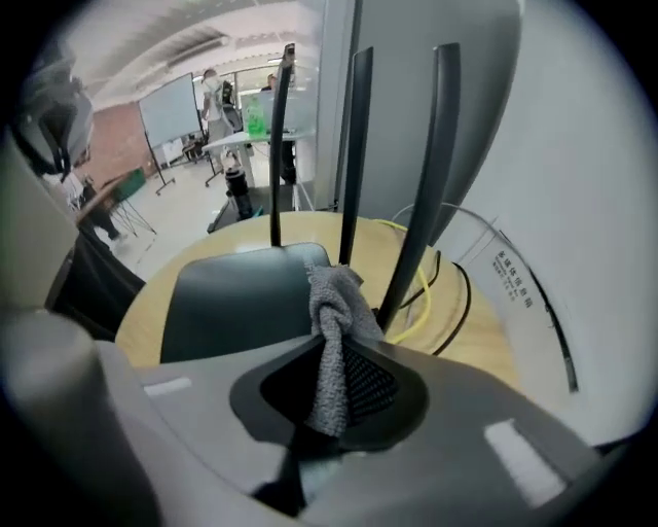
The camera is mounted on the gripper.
Do you see an antenna anywhere?
yep
Locate the cloth with one point.
[331, 300]
